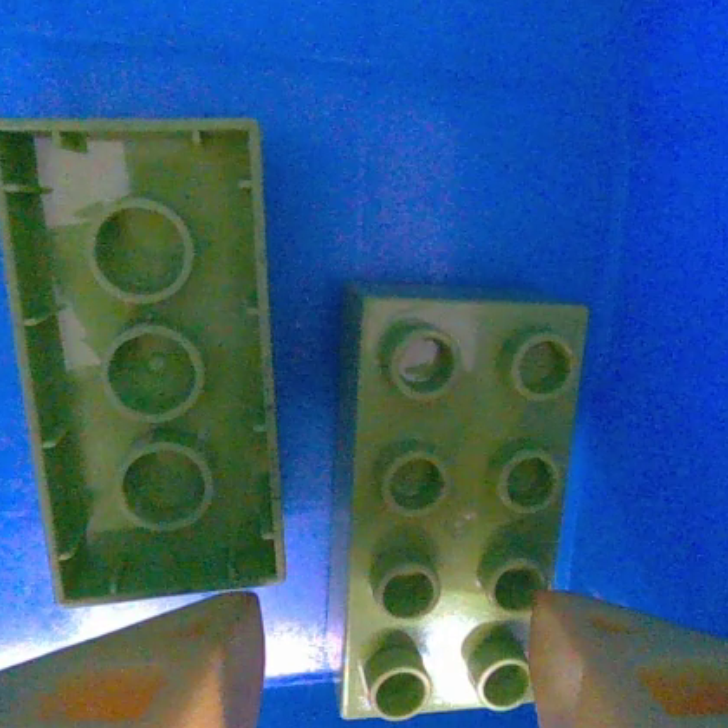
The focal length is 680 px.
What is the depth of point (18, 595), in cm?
10.5
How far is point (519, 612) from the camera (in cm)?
10.0
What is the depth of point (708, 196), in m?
0.088
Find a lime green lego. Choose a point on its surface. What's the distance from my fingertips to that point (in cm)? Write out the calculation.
Where the fingertips would meet: pixel (397, 626), depth ~ 9.3 cm
Lime green lego: pixel (132, 219), depth ~ 8.7 cm
Forward = object depth - fingertip depth = 8.7 - 9.3 = -0.6 cm
Right of the fingertips ~ -3.4 cm
Down from the fingertips ~ -5.5 cm
Total distance = sqrt(forward**2 + right**2 + down**2) = sqrt((-0.6)**2 + (-3.4)**2 + (-5.5)**2) = 6.5 cm
